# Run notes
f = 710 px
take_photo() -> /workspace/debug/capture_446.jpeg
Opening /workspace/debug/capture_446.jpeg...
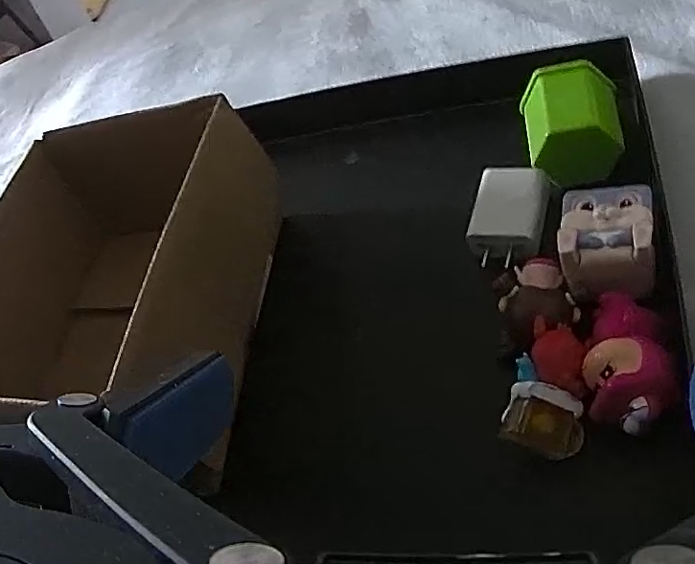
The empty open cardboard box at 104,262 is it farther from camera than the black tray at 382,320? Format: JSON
{"result": true}
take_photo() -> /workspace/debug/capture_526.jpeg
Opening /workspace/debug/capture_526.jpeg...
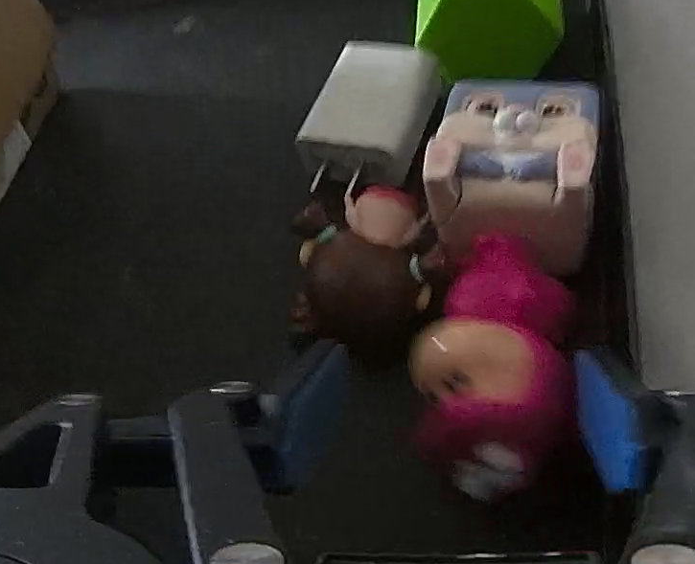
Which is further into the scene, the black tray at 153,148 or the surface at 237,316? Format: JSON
{"result": "black tray at 153,148"}
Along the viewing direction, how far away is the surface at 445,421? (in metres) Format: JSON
{"result_m": 0.118}
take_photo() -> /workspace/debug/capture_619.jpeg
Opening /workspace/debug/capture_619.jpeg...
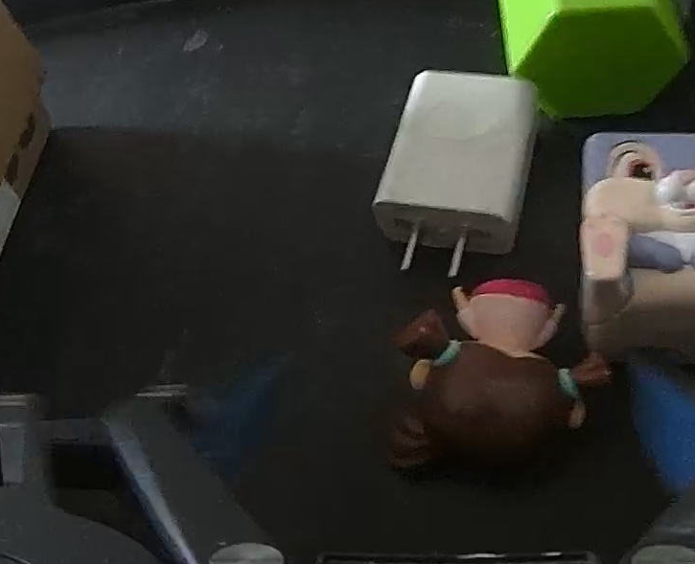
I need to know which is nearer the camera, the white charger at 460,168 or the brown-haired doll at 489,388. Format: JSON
{"result": "brown-haired doll"}
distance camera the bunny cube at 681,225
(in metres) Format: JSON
{"result_m": 0.120}
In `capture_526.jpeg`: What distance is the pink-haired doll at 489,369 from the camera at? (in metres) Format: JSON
{"result_m": 0.118}
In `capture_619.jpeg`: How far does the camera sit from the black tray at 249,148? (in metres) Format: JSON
{"result_m": 0.205}
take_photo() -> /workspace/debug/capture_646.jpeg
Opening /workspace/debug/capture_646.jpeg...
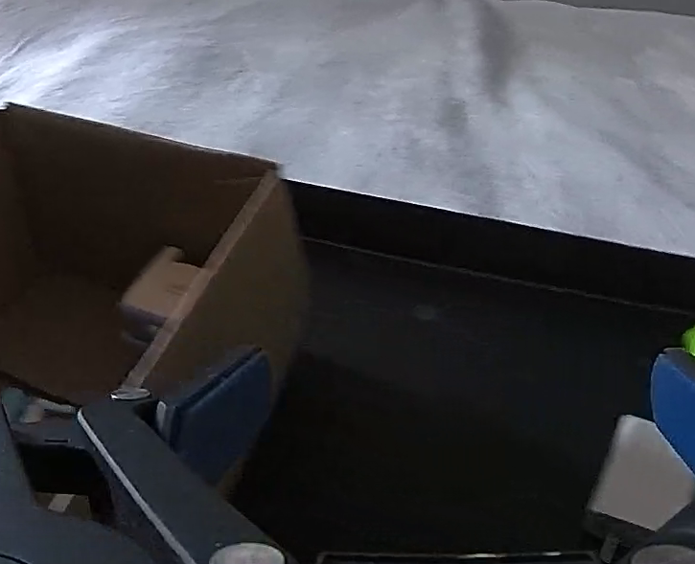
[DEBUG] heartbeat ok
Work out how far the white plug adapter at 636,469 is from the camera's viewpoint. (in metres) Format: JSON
{"result_m": 0.223}
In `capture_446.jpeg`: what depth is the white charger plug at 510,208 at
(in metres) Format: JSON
{"result_m": 0.328}
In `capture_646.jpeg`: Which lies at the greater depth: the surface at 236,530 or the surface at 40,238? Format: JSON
{"result": "surface at 40,238"}
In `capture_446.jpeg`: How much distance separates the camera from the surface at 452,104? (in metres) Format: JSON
{"result_m": 0.412}
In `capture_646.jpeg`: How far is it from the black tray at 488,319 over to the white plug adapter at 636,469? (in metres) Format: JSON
{"result_m": 0.098}
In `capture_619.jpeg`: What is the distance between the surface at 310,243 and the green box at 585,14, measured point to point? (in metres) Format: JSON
{"result_m": 0.088}
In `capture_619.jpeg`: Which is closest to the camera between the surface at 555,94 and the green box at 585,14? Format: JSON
{"result": "green box at 585,14"}
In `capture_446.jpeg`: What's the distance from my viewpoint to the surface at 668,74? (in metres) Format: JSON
{"result_m": 0.367}
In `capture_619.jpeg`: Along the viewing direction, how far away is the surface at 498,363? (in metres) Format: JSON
{"result_m": 0.130}
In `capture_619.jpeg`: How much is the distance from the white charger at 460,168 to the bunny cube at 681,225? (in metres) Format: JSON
{"result_m": 0.058}
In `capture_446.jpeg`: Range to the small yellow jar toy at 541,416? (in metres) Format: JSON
{"result_m": 0.259}
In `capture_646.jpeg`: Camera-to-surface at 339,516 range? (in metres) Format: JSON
{"result_m": 0.237}
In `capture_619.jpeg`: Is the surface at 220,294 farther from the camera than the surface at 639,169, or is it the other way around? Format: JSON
{"result": "surface at 220,294"}
